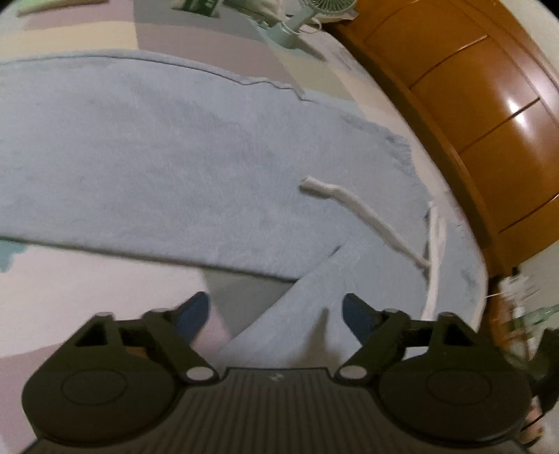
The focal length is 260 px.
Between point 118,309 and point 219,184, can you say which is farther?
point 219,184

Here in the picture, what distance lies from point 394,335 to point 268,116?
0.244m

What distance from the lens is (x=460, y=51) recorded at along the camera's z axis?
0.483 meters

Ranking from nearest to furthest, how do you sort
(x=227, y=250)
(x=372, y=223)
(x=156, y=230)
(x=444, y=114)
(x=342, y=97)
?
(x=156, y=230) < (x=227, y=250) < (x=372, y=223) < (x=342, y=97) < (x=444, y=114)

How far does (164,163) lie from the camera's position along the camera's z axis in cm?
17.2

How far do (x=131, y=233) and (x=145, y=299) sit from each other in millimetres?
41

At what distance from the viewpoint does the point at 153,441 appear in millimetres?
35

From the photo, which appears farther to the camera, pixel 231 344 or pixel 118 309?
pixel 231 344

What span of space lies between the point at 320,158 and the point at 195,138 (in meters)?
0.140

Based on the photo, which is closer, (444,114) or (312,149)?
(312,149)

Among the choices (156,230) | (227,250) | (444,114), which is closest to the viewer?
(156,230)

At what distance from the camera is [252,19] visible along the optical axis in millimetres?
398

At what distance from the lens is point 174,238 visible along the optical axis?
15.6cm

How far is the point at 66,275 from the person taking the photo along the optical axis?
10.9cm

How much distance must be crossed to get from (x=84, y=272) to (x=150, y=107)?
14.5cm

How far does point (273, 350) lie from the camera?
5.97 inches

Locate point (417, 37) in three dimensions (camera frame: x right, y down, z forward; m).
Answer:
(0.451, -0.637, 0.555)

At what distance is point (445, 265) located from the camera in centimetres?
32.8

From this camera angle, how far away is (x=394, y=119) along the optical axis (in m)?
0.579

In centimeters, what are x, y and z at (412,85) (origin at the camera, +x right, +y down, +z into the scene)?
(42.1, -46.6, 62.5)

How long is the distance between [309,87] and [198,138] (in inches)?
10.37

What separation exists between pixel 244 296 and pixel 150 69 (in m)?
0.230

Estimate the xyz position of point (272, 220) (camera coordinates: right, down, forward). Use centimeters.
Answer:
(-0.3, -1.2, 20.3)
